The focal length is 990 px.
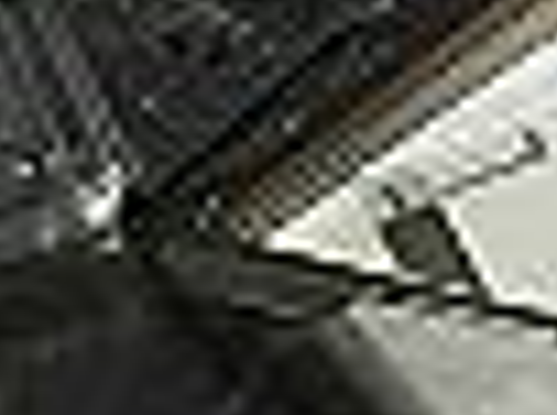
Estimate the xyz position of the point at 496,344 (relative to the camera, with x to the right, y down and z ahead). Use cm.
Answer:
(12.7, 8.3, 62.5)

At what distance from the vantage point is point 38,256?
0.904m

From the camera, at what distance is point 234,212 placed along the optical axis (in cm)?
88.4

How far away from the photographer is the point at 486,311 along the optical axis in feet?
2.177

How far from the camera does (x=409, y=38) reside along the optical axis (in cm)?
70.2

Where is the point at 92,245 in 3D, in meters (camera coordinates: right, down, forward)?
(-0.178, 0.036, 0.933)

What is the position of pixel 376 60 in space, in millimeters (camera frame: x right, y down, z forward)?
(65, -103, 727)

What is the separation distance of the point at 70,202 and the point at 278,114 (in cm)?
25.8

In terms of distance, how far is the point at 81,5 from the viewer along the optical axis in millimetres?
944

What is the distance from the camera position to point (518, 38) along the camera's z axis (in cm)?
66.7

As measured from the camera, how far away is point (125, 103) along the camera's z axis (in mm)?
941

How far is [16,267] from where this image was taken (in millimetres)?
876

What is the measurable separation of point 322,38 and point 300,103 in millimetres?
71

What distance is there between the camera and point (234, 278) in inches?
32.40
